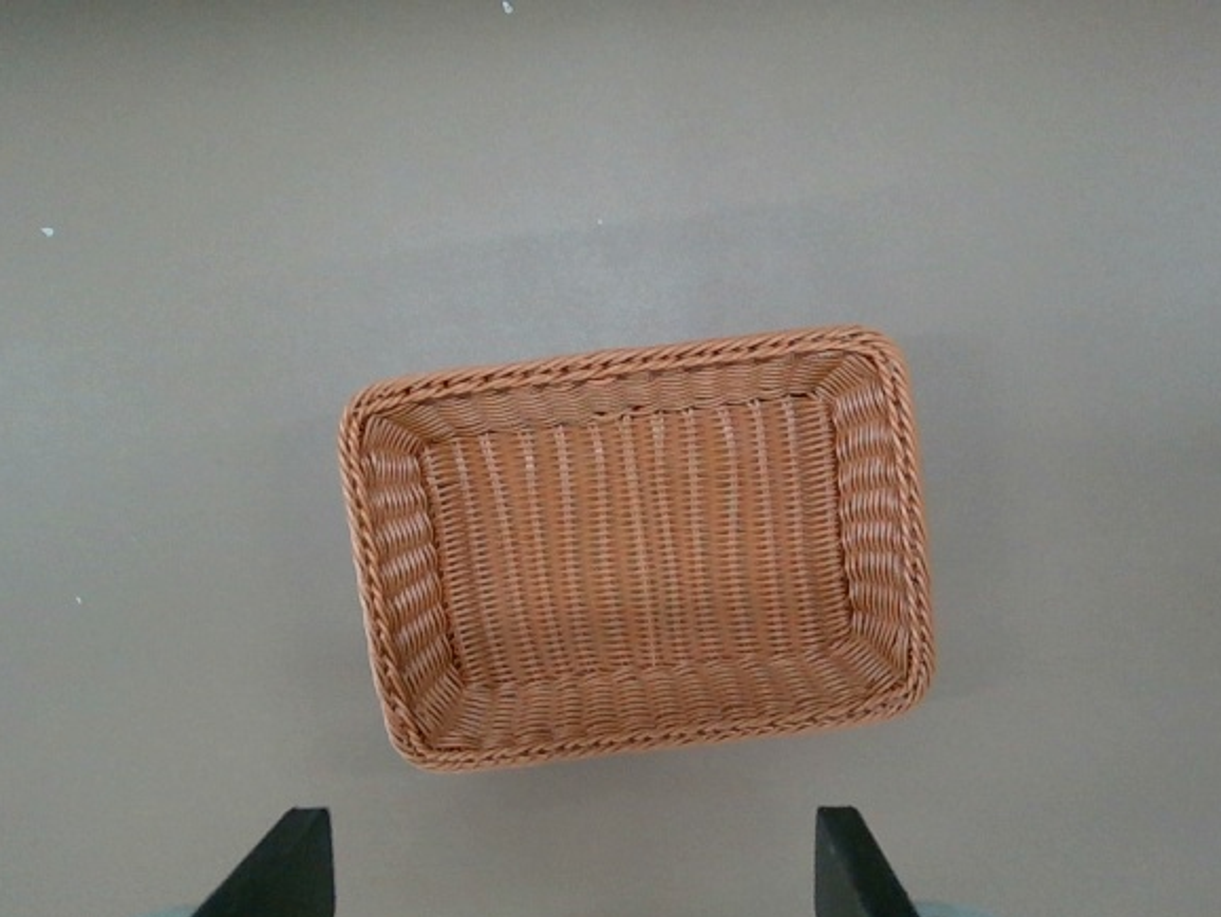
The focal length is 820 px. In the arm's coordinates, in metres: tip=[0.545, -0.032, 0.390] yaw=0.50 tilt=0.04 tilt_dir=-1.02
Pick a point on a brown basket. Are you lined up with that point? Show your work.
Brown basket: pixel (632, 548)
Going straight down, the gripper lands at: (611, 534)
Offset right in the picture ~ 0.014 m
Offset up in the picture ~ -0.010 m
Picture right, in the arm's axes = (cos(yaw), sin(yaw)) = (cos(0.50), sin(0.50)) = (0.878, 0.479)
Picture up, in the arm's axes = (-sin(yaw), cos(yaw)) = (-0.479, 0.878)
Move = offset right * picture right + offset up * picture up = 0.014 * (0.878, 0.479) + (-0.010) * (-0.479, 0.878) = (0.017, -0.002) m
New position = tip + move = (0.545, -0.032) + (0.017, -0.002) = (0.562, -0.034) m
Distance to move = sqrt(0.017**2 + (-0.002)**2) = 0.017 m
Lined up (within 0.02 m)? 0.017 < 0.02, so yes
